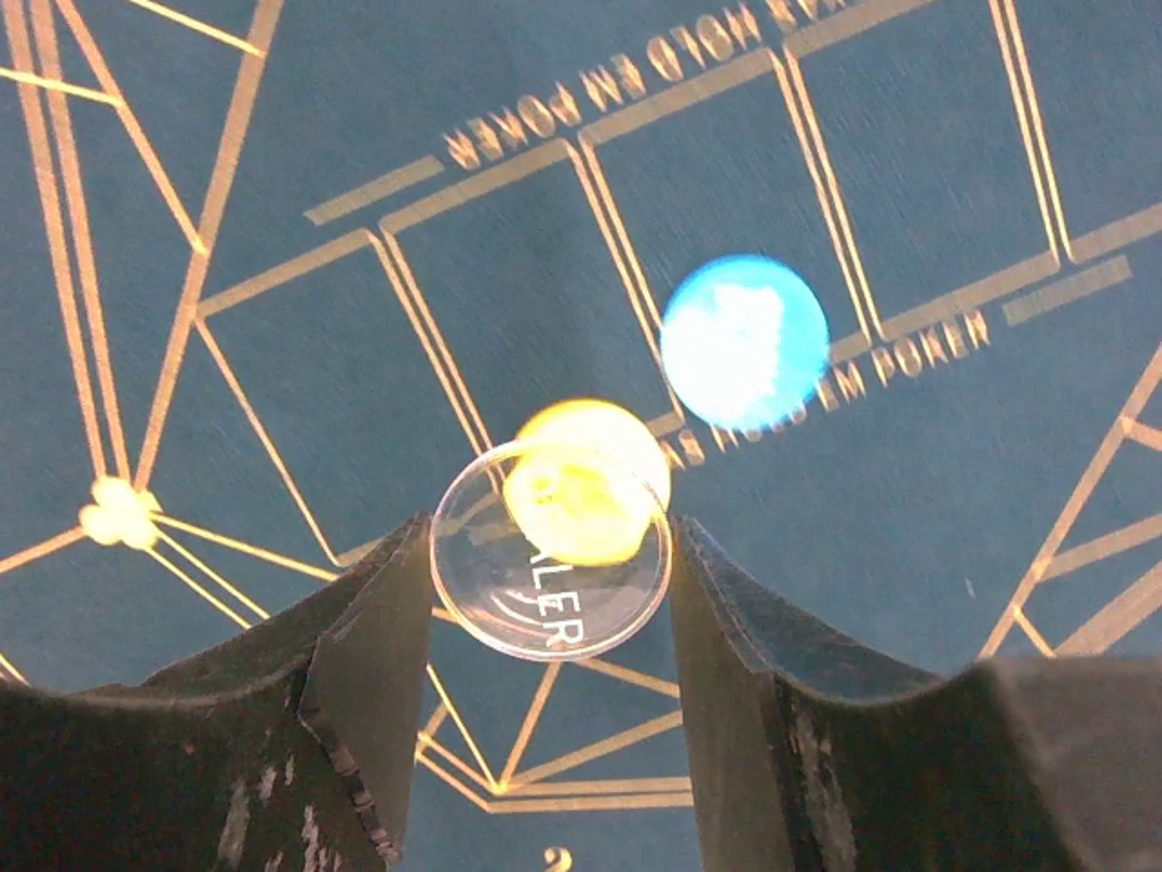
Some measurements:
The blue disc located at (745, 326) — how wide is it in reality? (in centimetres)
Just about 5.2 centimetres.
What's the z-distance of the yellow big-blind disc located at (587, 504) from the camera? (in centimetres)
Approximately 13.4 centimetres.
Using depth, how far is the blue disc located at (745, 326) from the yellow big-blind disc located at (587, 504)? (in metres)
The distance is about 0.107 metres.
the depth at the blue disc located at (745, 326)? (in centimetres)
The depth is 21.7 centimetres.
